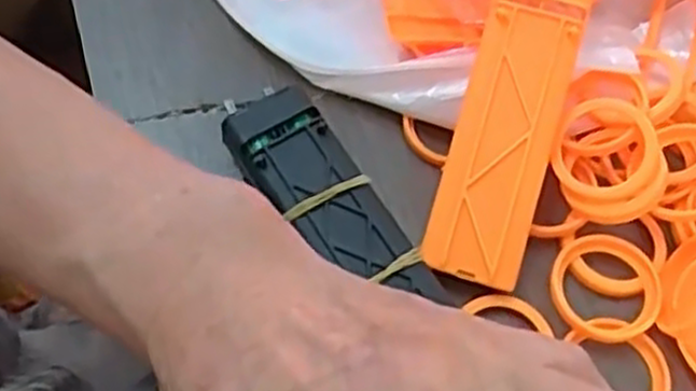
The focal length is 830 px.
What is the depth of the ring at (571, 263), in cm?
27.6
